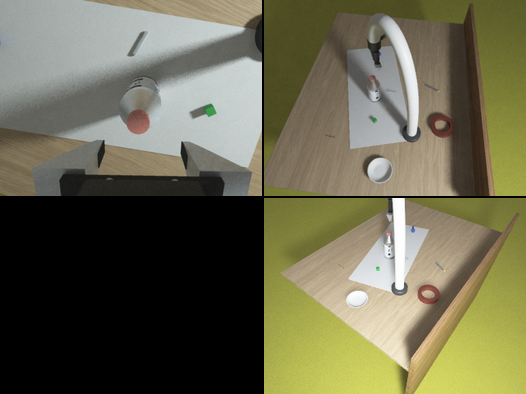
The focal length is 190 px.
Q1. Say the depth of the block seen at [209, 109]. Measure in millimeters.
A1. 389 mm

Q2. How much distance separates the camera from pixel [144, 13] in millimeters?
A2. 369 mm

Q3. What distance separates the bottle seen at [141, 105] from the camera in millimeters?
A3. 268 mm

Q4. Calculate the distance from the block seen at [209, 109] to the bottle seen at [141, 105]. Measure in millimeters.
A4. 193 mm

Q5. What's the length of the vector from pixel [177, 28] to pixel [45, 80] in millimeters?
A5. 296 mm

